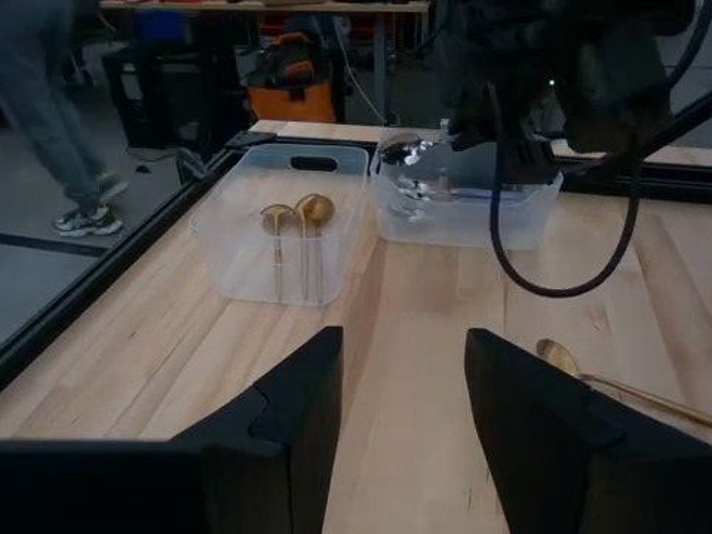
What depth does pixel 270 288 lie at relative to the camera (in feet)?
1.506

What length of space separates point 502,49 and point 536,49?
1.01 inches

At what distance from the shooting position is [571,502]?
0.205ft

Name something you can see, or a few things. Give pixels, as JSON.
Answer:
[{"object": "gold spoon", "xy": [561, 356]}, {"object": "person", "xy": [33, 103]}]

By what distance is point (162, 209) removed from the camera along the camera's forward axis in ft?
1.905

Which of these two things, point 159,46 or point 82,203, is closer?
point 82,203

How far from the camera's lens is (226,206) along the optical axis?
60.3 centimetres

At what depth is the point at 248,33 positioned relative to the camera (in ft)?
11.201

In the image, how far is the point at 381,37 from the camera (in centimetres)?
263.2

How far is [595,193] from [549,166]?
25.1 cm

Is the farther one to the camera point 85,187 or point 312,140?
point 85,187

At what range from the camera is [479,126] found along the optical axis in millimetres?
426

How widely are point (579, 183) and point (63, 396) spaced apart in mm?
607

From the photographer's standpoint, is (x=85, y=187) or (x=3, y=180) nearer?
(x=85, y=187)

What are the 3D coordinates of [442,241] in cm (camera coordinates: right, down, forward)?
(9.5, -2.8, 52.5)

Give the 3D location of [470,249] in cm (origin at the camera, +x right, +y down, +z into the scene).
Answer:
(12.5, -1.8, 51.9)

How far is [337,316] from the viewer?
44.1 cm

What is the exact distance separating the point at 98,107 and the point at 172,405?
392.8 centimetres
